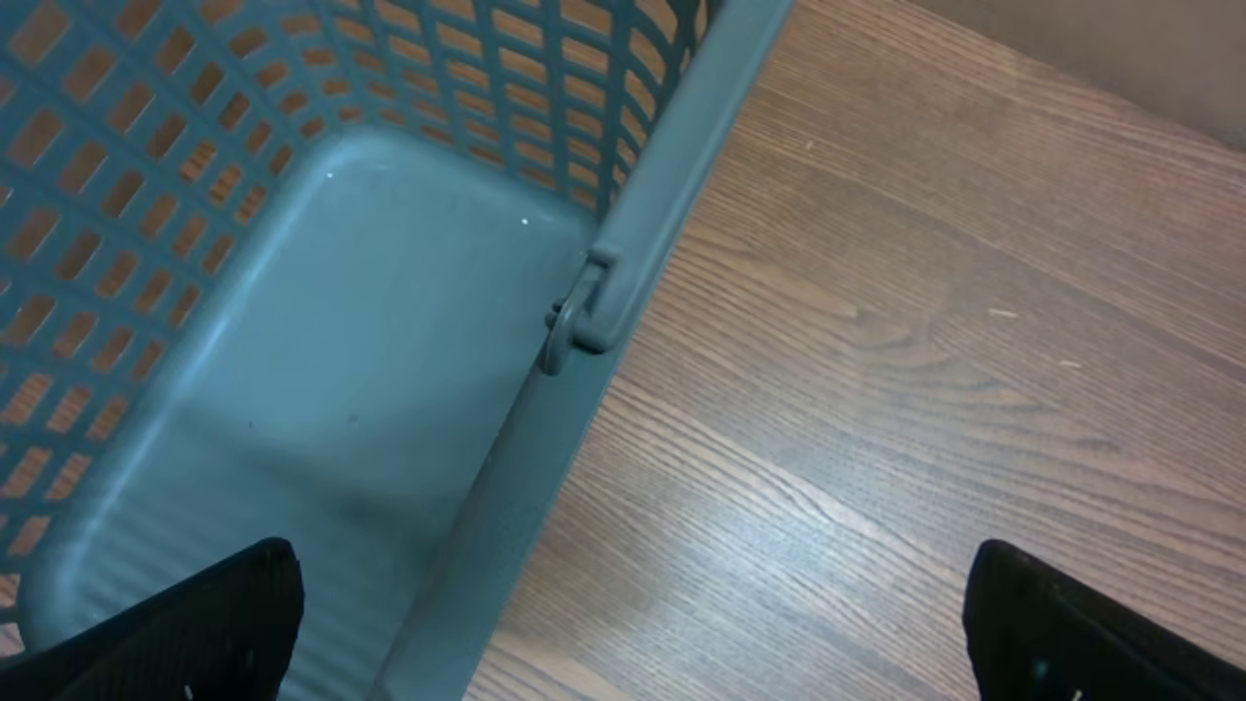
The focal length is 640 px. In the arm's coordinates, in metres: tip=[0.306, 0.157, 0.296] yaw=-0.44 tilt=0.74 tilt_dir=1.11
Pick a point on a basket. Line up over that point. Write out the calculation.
Basket: pixel (347, 195)
Going straight down, the gripper lands at: (611, 545)
Gap right in the picture ≈ -0.180 m
Gap up in the picture ≈ 0.220 m
Picture right, in the arm's axes = (cos(yaw), sin(yaw)) = (cos(-0.44), sin(-0.44)) = (0.905, -0.426)
Picture up, in the arm's axes = (-sin(yaw), cos(yaw)) = (0.426, 0.905)
Move = gap right × picture right + gap up × picture up = -0.180 × (0.905, -0.426) + 0.220 × (0.426, 0.905) = (-0.069, 0.276) m
Target = tip + move = (0.306, 0.157) + (-0.069, 0.276) = (0.237, 0.433) m
Length of the move = √((-0.069)² + 0.276²) = 0.284 m
Lined up before the move (within 0.02 m)? 0.284 ≥ 0.02, so no
